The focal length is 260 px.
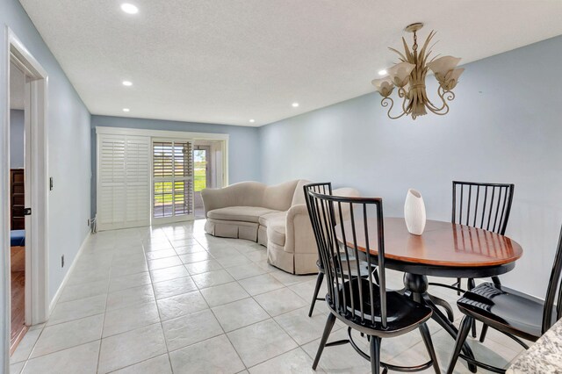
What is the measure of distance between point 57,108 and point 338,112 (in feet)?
12.4

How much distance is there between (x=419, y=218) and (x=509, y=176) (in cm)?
158

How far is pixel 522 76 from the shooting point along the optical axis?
8.21 feet

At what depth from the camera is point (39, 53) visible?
217 cm

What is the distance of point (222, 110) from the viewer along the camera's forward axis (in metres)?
5.07

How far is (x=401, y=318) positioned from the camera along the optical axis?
136 cm

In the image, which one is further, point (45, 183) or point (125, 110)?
point (125, 110)

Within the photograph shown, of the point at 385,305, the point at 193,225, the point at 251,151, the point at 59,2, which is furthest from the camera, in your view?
the point at 251,151

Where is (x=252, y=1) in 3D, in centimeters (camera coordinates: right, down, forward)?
(-19, -127, 180)

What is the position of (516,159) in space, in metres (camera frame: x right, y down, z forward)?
(2.27, -0.27, 2.55)

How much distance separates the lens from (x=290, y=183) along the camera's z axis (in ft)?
15.9

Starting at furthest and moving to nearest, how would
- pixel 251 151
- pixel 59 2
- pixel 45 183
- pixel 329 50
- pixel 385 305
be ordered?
1. pixel 251 151
2. pixel 329 50
3. pixel 45 183
4. pixel 59 2
5. pixel 385 305

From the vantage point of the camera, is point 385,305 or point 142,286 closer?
point 385,305

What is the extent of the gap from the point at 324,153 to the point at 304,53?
2450mm

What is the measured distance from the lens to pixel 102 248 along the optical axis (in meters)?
4.14

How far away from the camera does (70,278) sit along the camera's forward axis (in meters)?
2.97

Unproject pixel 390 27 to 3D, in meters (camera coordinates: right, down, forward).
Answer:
(0.89, -1.29, 2.15)

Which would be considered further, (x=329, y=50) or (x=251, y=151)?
(x=251, y=151)

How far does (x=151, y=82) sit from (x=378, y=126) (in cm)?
316

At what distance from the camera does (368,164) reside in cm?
403

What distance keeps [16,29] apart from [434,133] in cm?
387

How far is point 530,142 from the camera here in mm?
2457

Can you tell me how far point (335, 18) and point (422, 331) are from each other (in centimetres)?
218
